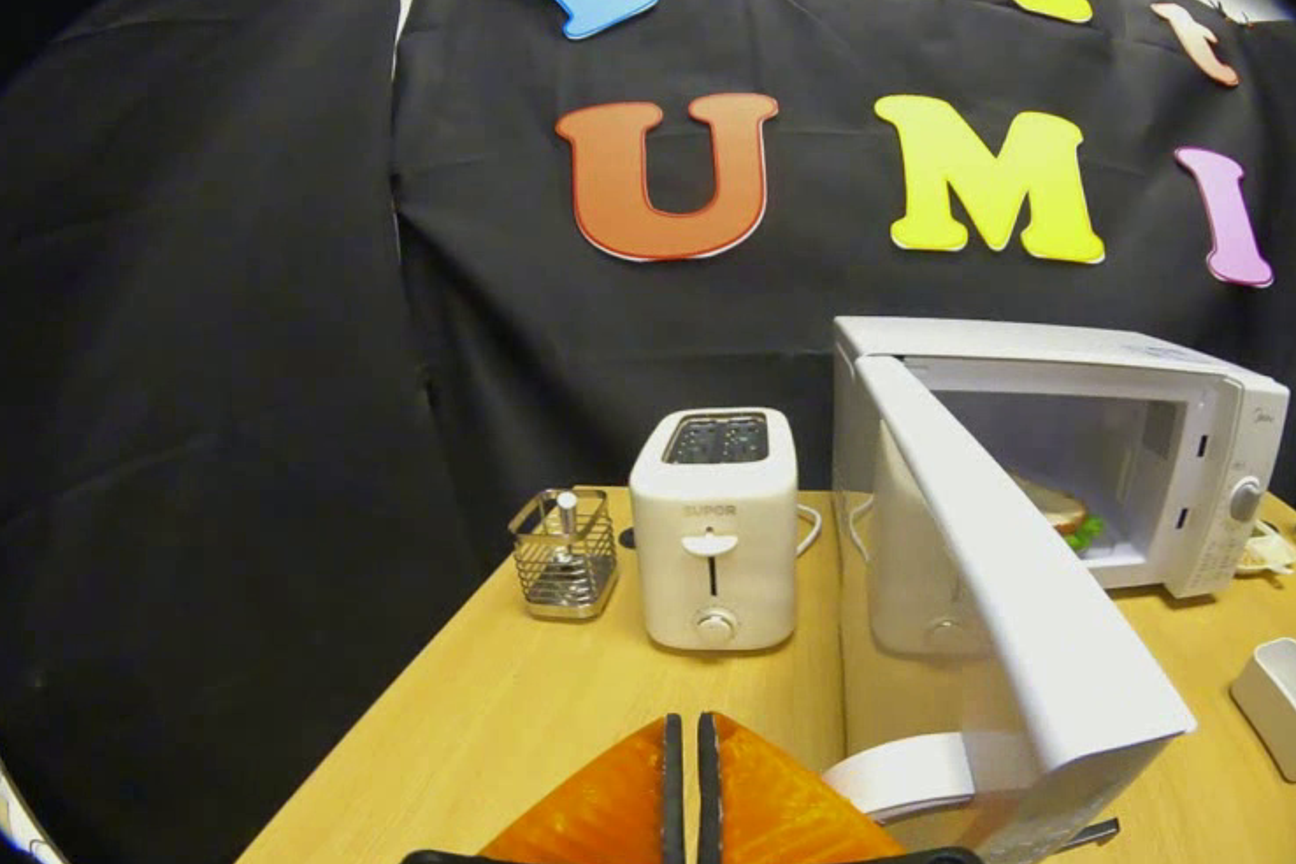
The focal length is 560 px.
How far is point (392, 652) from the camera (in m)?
0.71
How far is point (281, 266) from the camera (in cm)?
48.2
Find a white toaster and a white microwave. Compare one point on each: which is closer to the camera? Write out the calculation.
White toaster: pixel (713, 473), depth ≈ 38.0 cm
White microwave: pixel (1017, 710), depth ≈ 8.7 cm
Compare the depths: 8.7 < 38.0
Closer to the camera: white microwave
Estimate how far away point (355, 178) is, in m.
0.52
